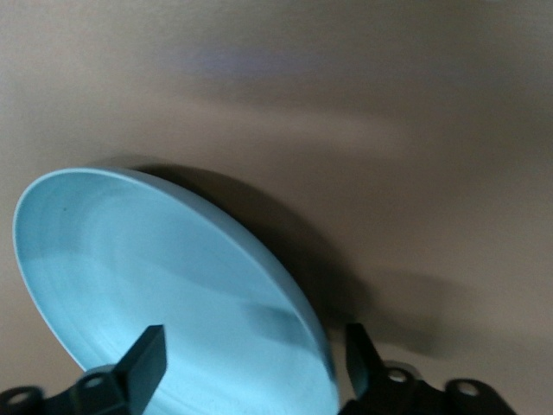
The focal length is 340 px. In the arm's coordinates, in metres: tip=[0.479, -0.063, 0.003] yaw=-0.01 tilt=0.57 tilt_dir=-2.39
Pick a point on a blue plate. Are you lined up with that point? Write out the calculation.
Blue plate: pixel (122, 251)
Going straight down, the gripper lands at: (262, 321)
Error right in the image ≈ -0.090 m
Error up in the image ≈ 0.018 m
Image right, in the arm's axes = (cos(yaw), sin(yaw)) = (cos(-0.01), sin(-0.01)) = (1.000, -0.010)
Image up, in the arm's axes = (-sin(yaw), cos(yaw)) = (0.010, 1.000)
Move = error right × image right + error up × image up = -0.090 × (1.000, -0.010) + 0.018 × (0.010, 1.000) = (-0.090, 0.019) m
Goal = tip + move = (0.479, -0.063) + (-0.090, 0.019) = (0.389, -0.044) m
Distance to move = √((-0.090)² + 0.019²) = 0.092 m
Lined up (within 0.02 m)? 0.092 ≥ 0.02, so no
